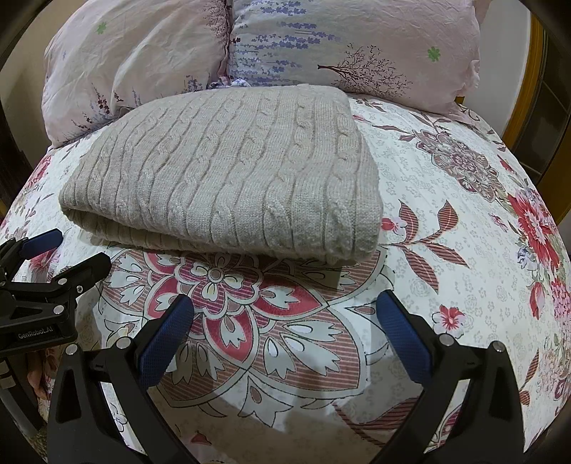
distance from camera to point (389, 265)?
Around 12 centimetres
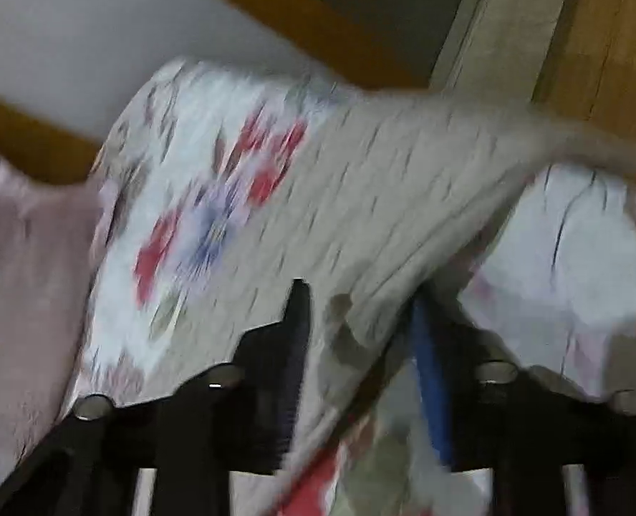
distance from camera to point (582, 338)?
Around 9 centimetres
